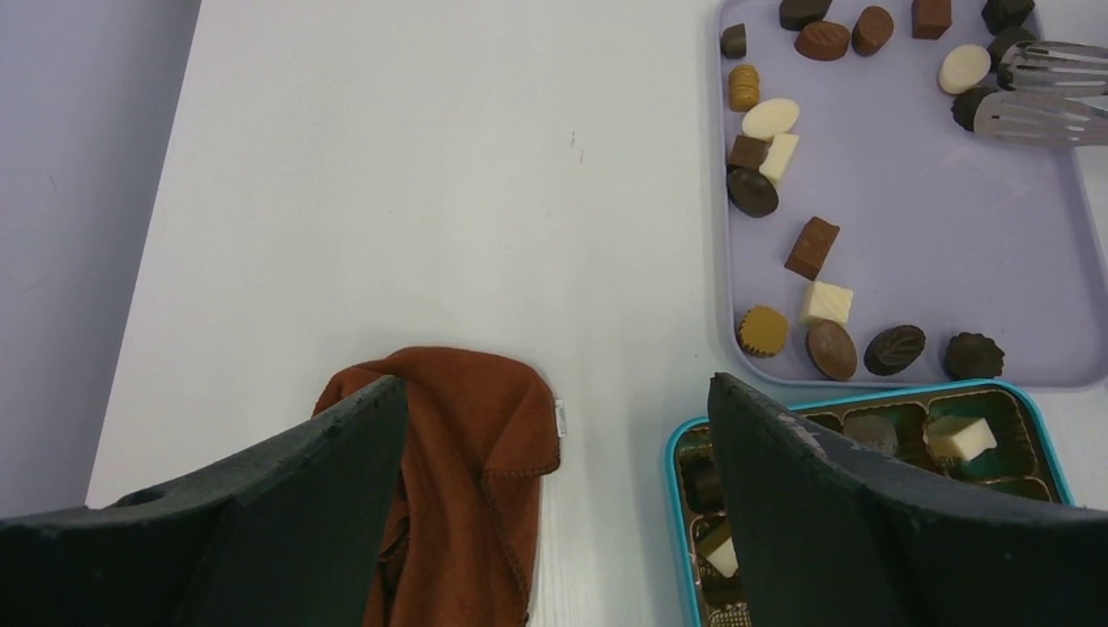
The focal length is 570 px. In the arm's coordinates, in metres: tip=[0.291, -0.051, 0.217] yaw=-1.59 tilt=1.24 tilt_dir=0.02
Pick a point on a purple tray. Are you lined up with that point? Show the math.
Purple tray: at (967, 247)
Spot straight below the gripper: (597, 461)
Gap right in the image ~ 0.238 m
Gap up in the image ~ 0.126 m
Image right, in the arm's axes = (cos(yaw), sin(yaw)) = (cos(-1.59), sin(-1.59)) = (-0.019, -1.000)
Image up, in the arm's axes = (-sin(yaw), cos(yaw)) = (1.000, -0.019)
Move = gap right * image right + gap up * image up = 0.238 * (-0.019, -1.000) + 0.126 * (1.000, -0.019) = (0.121, -0.240) m
Goal = tip + move = (0.291, -0.051) + (0.121, -0.240) = (0.412, -0.291) m
Length of the move = sqrt(0.121**2 + (-0.240)**2) = 0.269 m
Lined up (within 0.02 m)? 0.269 >= 0.02, so no
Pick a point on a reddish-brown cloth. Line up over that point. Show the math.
Reddish-brown cloth: at (455, 558)
Spot straight below the gripper: (597, 461)
Gap right in the image ~ -0.076 m
Gap up in the image ~ -0.052 m
Image right, in the arm's axes = (cos(yaw), sin(yaw)) = (cos(-1.59), sin(-1.59)) = (-0.019, -1.000)
Image up, in the arm's axes = (-sin(yaw), cos(yaw)) = (1.000, -0.019)
Move = gap right * image right + gap up * image up = -0.076 * (-0.019, -1.000) + (-0.052) * (1.000, -0.019) = (-0.051, 0.077) m
Goal = tip + move = (0.291, -0.051) + (-0.051, 0.077) = (0.240, 0.026) m
Length of the move = sqrt((-0.051)**2 + 0.077**2) = 0.092 m
Lined up to begin with (within 0.02 m)? 0.092 >= 0.02, so no
